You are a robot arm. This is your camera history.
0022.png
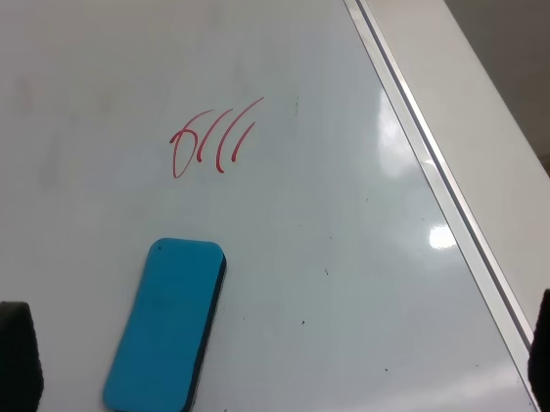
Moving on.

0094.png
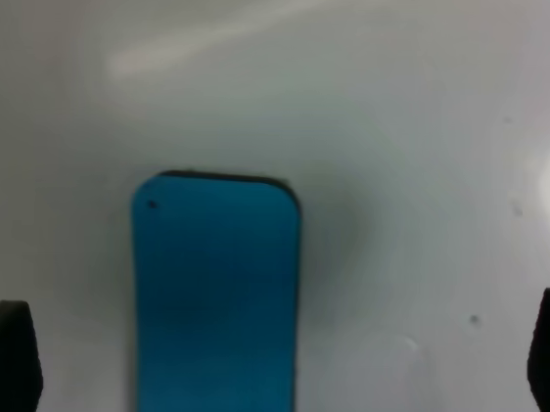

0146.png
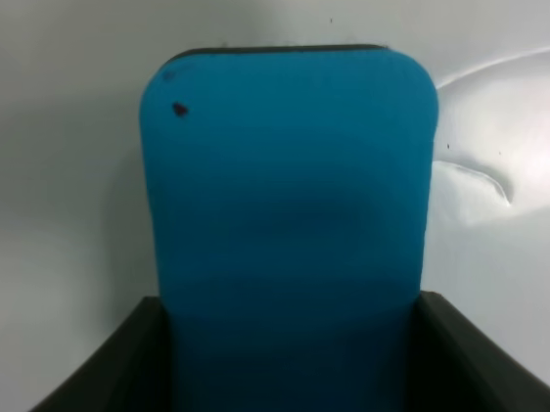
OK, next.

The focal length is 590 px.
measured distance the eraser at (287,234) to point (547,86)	91 millimeters
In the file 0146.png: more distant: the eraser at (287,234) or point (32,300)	point (32,300)
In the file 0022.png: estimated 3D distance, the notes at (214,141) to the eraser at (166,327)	169 millimeters
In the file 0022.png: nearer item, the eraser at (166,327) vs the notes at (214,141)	the eraser
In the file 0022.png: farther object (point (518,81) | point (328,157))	point (518,81)
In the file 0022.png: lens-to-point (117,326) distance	388 millimeters
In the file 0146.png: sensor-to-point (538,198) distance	167 millimeters
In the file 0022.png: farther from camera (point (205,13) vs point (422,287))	point (205,13)
